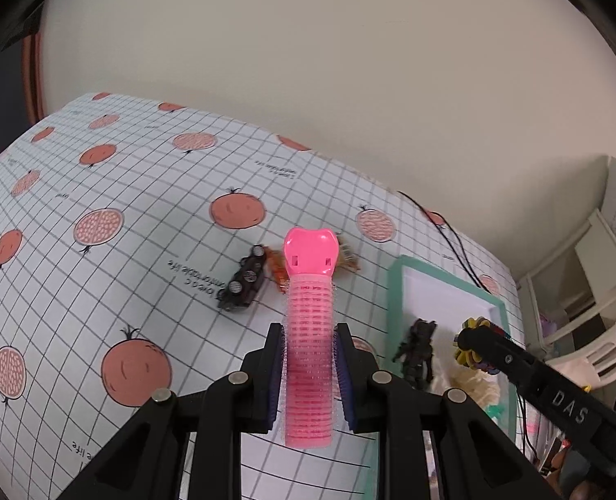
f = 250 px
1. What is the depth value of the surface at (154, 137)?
0.343 meters
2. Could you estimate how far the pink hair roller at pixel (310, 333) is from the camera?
0.107 meters
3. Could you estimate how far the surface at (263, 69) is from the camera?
0.389 meters
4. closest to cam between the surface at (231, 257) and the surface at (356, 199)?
the surface at (231, 257)
